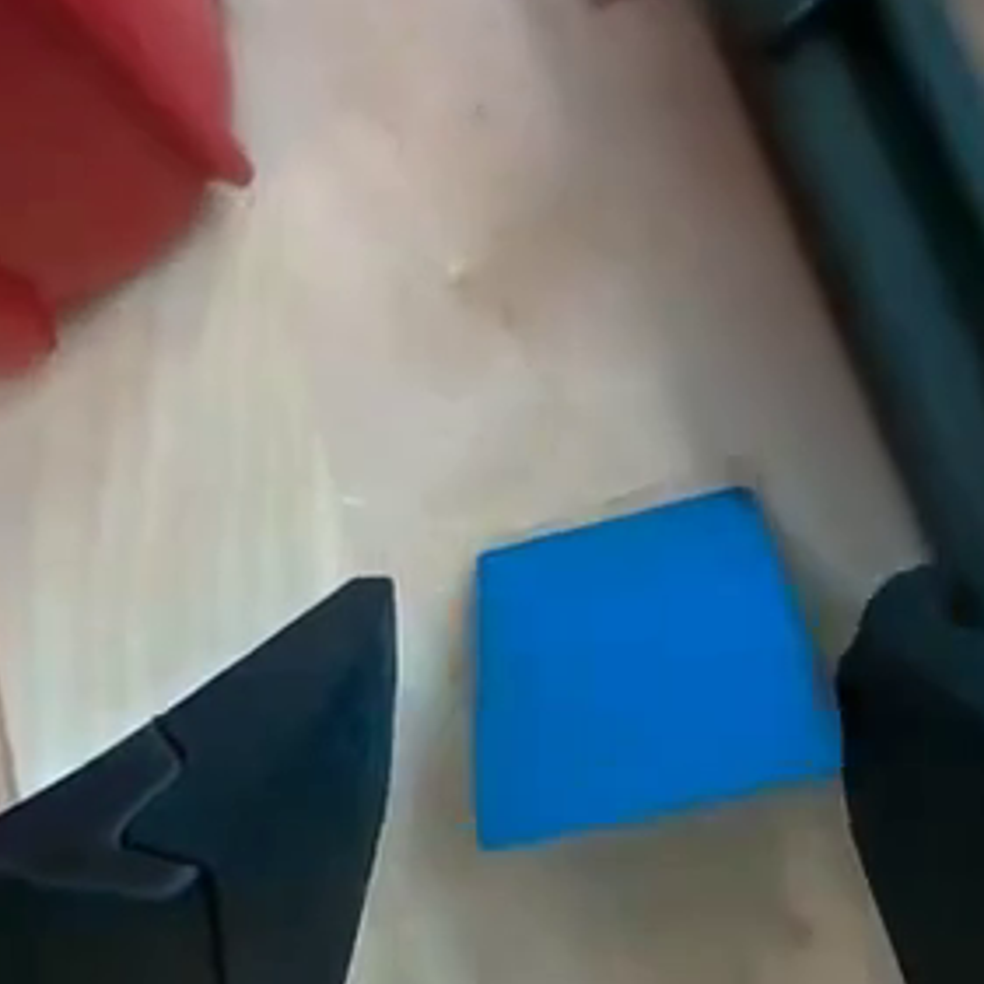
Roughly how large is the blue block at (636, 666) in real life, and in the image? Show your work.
Physical span ~ 3.3 cm
Endpoints: (473, 706), (803, 626)
Apparent span = sqrt((803 - 473)**2 + (706 - 626)**2) = 340 px
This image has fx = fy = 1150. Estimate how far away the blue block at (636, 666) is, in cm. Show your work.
Depth = focal length * physical span / apparent span = 1150 * 3.3 / 340 = 11.2 cm
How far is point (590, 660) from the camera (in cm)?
11.2
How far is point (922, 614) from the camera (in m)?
0.096
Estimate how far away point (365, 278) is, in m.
0.141
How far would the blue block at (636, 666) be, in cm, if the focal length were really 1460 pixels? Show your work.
Depth = focal length * physical span / apparent span = 1460 * 3.3 / 340 = 14.2 cm
